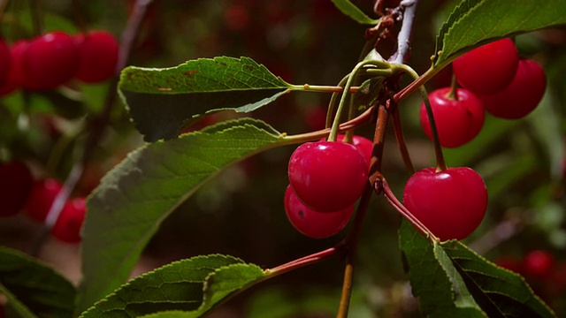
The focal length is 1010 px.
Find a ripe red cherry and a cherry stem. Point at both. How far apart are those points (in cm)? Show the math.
Ripe red cherry: at (447, 200), depth ~ 22.1 cm
Cherry stem: at (430, 118), depth ~ 22.6 cm
Gap across the image ~ 1.8 cm
Depth gap = 22.6 - 22.1 = 0.5 cm
Distance = sqrt(gap across the image**2 + depth gap**2) = sqrt(1.8**2 + 0.5**2) = 1.9 cm
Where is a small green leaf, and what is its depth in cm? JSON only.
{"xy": [156, 196], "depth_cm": 27.4}
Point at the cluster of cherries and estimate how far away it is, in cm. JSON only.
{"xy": [485, 92], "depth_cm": 24.8}
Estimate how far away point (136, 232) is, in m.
0.283
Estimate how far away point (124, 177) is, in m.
0.282
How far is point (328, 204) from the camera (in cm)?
21.9
